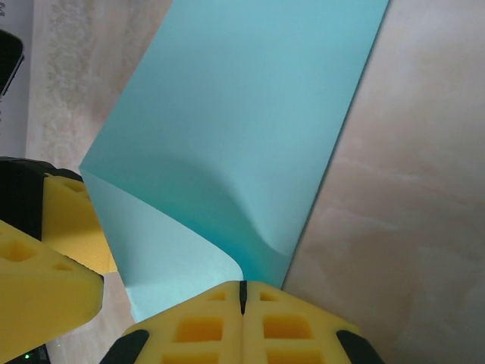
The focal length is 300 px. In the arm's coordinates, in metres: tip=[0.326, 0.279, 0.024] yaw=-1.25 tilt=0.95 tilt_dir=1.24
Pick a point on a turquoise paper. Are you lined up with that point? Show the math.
Turquoise paper: at (214, 144)
Where the gripper would land if lowered straight down: (270, 290)
Offset right in the image: about -0.022 m
Offset up in the image: about 0.052 m
Image right, in the arm's axes = (cos(yaw), sin(yaw)) = (cos(-1.25), sin(-1.25)) = (0.315, -0.949)
Image up, in the arm's axes = (-sin(yaw), cos(yaw)) = (0.949, 0.315)
Move = offset right * image right + offset up * image up = -0.022 * (0.315, -0.949) + 0.052 * (0.949, 0.315) = (0.042, 0.037) m
New position = tip + move = (0.326, 0.279) + (0.042, 0.037) = (0.368, 0.316) m
Length of the move = sqrt(0.042^2 + 0.037^2) = 0.056 m
Lined up (within 0.02 m)? 0.056 >= 0.02, so no
